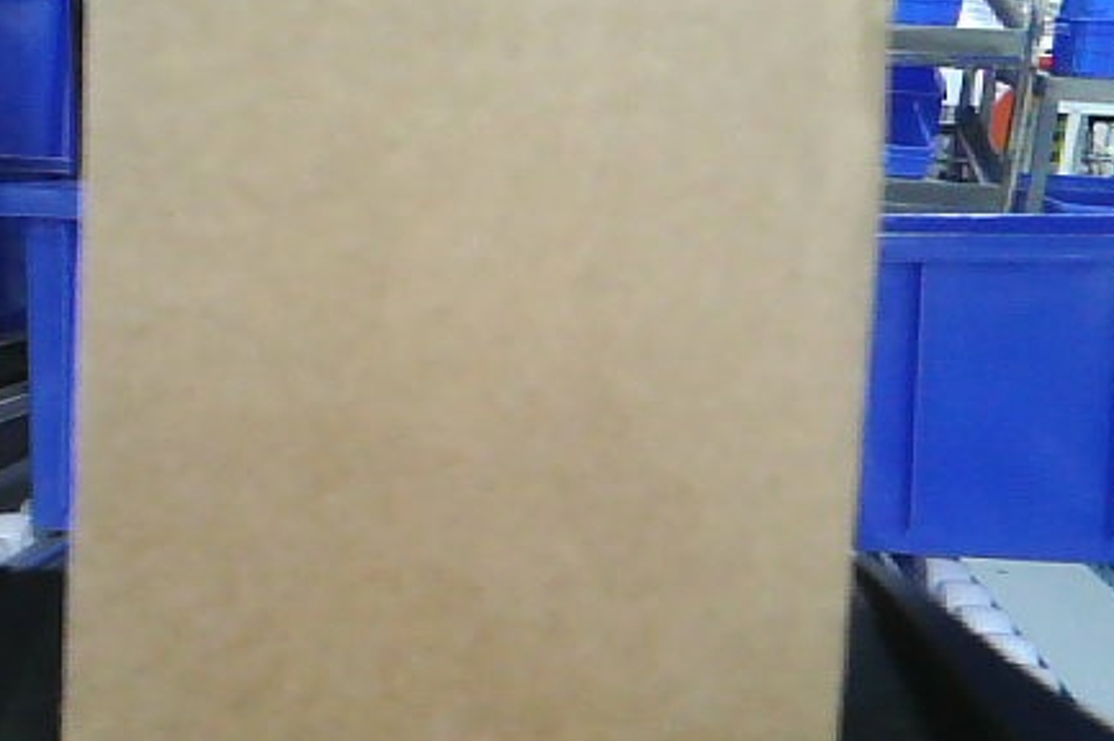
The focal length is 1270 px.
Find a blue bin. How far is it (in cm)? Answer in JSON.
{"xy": [1053, 366], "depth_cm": 65.7}
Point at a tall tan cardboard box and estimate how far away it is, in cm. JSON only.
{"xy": [477, 312], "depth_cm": 7.8}
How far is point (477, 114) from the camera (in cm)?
7.8
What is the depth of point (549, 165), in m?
0.078
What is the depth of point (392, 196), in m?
0.078
